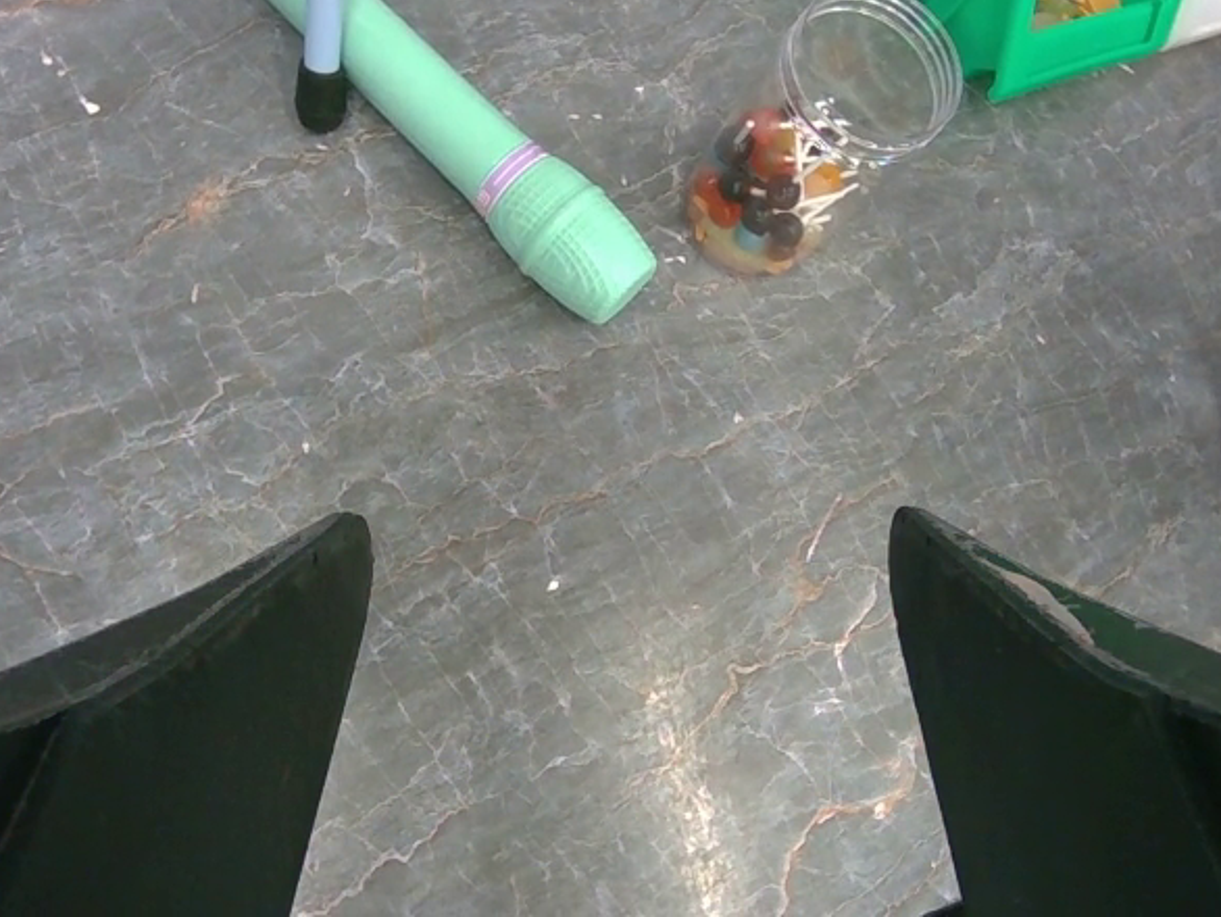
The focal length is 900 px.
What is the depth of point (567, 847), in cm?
32.8
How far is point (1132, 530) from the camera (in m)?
0.43
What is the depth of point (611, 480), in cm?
36.5
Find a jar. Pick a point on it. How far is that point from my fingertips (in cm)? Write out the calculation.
Where the fingertips would meet: pixel (625, 532), depth ≈ 14.9 cm
Jar: pixel (853, 103), depth ≈ 30.3 cm
Ahead = object depth − fingertip depth = 30.3 − 14.9 = 15.4 cm
Right of the fingertips ≈ 7.5 cm
Down from the fingertips ≈ -12.5 cm
Total distance = √(ahead² + right² + down²) = √(15.4² + 7.5² + (-12.5)²) = 21.2 cm
